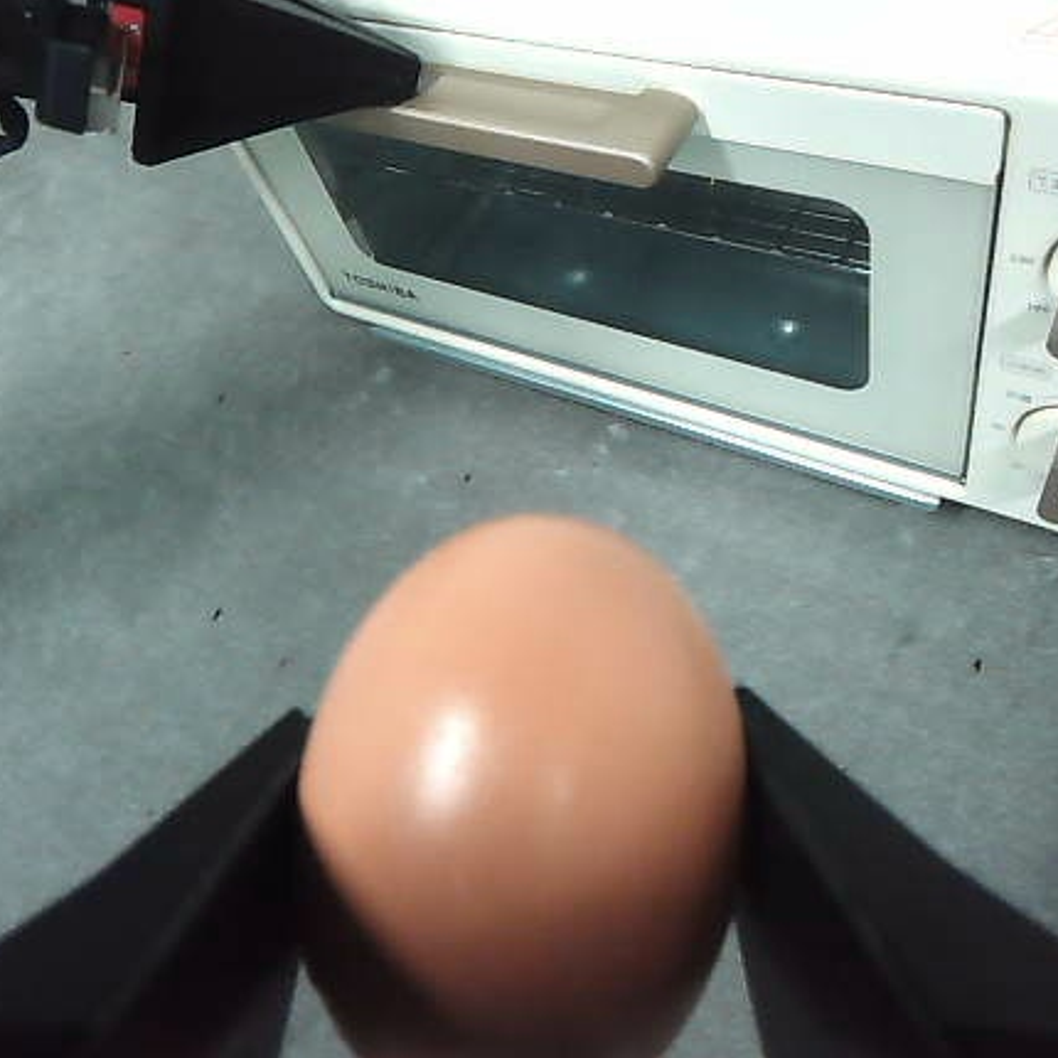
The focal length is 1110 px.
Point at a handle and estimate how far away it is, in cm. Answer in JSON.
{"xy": [544, 126], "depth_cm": 31.4}
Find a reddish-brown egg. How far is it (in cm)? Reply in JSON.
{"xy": [520, 793], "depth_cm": 8.8}
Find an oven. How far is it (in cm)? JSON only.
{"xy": [692, 6], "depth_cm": 29.9}
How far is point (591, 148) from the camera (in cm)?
30.4
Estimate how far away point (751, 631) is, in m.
0.41
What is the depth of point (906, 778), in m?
0.37
